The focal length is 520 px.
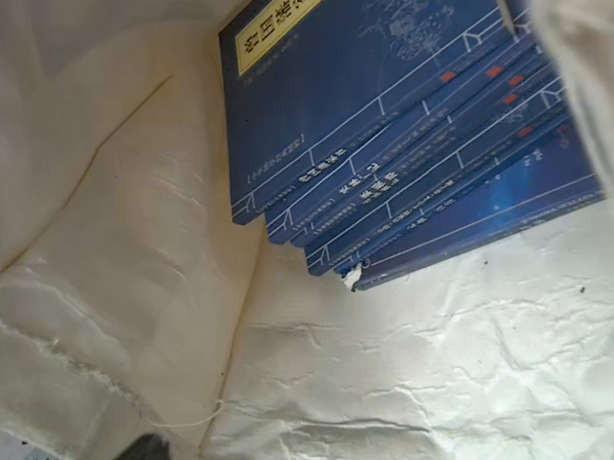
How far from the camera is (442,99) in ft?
0.704

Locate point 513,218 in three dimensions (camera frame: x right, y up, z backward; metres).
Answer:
(0.102, 0.005, -0.240)

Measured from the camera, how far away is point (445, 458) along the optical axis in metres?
0.267

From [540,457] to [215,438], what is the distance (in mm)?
156

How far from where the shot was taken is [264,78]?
0.979 feet

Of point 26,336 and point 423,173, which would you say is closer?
point 26,336

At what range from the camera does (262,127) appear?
29.6cm

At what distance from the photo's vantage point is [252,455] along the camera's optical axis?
0.918ft

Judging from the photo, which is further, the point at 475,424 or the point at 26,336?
the point at 475,424

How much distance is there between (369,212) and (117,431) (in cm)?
14.0

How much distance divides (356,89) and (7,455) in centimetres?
61.1

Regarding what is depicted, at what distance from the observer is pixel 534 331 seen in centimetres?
23.6

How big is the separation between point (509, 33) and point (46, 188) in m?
0.193

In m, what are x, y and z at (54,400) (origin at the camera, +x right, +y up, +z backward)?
(-0.086, -0.055, -0.217)

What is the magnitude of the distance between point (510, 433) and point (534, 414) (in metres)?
0.016

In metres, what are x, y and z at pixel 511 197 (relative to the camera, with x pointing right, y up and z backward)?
(0.100, 0.015, -0.238)

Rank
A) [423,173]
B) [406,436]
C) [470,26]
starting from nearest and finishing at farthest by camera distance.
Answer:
[470,26]
[423,173]
[406,436]

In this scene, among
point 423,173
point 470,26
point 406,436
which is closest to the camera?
point 470,26

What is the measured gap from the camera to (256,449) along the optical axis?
282mm

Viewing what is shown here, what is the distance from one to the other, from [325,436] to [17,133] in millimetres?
190

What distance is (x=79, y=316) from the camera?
227 mm

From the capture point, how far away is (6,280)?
21.3 cm

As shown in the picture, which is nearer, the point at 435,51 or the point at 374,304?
the point at 435,51
